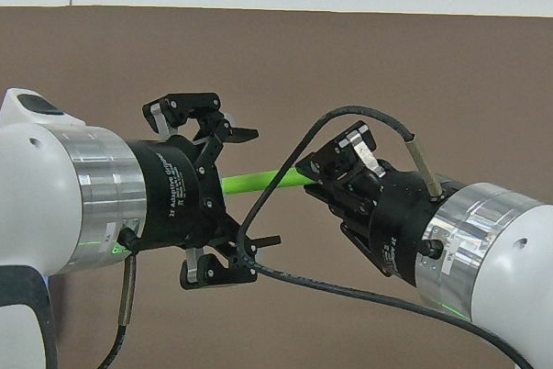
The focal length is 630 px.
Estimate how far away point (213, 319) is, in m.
0.864
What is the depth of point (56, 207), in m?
0.335
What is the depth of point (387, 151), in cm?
90.4
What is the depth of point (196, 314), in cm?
86.6
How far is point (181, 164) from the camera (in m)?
0.426
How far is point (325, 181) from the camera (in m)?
0.484
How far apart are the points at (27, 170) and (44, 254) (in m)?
0.046
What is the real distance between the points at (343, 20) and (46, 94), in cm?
44.3
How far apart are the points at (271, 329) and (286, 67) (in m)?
0.384
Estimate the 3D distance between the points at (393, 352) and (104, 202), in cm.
57.0
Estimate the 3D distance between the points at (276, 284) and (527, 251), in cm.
58.2
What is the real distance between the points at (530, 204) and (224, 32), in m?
0.705
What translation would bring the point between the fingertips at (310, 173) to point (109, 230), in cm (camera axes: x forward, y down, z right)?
-16.8, 5.5, -11.2
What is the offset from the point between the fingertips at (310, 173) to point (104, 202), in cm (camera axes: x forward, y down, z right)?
-17.7, 3.9, -11.2
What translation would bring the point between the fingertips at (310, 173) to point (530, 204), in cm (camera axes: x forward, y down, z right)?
-18.5, 4.1, 13.0
